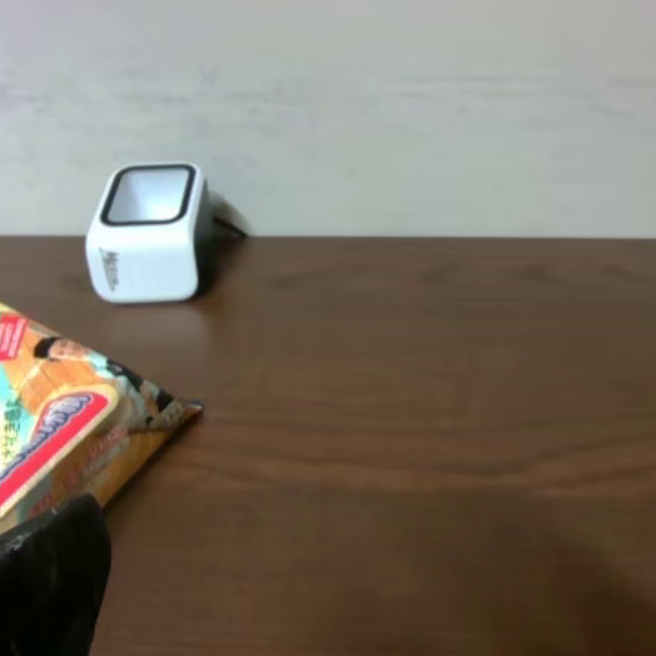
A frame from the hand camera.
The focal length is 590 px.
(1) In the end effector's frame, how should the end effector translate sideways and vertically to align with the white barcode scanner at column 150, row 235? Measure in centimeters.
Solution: Left 19.7 cm / down 5.7 cm
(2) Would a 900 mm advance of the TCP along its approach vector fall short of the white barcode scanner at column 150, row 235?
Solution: No
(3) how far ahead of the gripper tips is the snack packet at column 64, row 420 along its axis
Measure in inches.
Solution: Approximately 6.7 in
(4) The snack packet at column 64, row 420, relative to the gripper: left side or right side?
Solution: Left
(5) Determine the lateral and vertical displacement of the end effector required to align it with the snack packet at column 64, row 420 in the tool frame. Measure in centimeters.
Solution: Left 16.4 cm / down 9.0 cm
